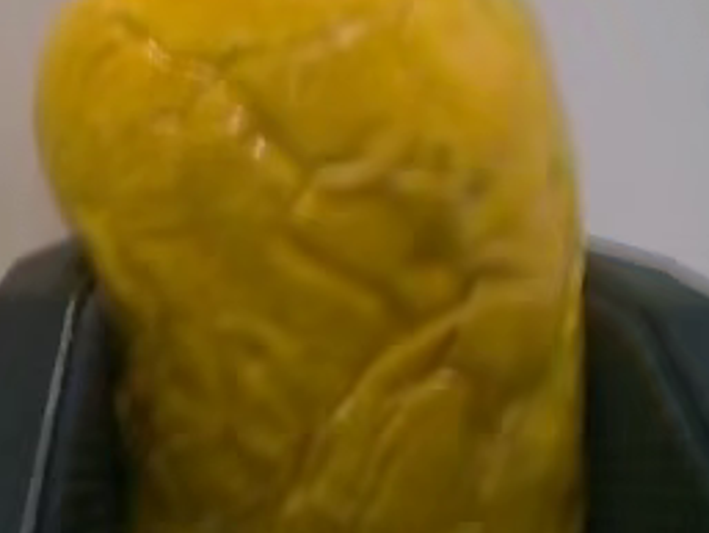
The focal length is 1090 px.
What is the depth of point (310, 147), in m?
0.072
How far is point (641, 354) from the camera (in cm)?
6.9
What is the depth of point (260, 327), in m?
0.073
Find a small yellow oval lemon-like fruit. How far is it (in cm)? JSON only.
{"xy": [302, 128], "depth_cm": 7.2}
